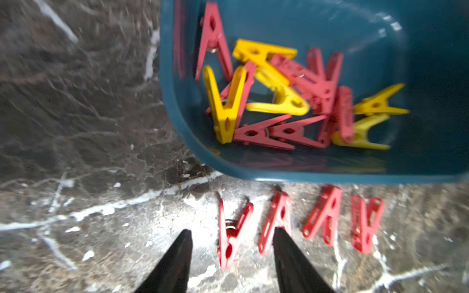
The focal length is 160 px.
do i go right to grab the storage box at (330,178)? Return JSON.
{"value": true}
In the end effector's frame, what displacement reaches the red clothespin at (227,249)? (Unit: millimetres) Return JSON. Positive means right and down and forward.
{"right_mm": -3, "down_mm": 57, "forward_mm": 27}
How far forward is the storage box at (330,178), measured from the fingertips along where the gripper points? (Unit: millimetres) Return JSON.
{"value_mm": 12}
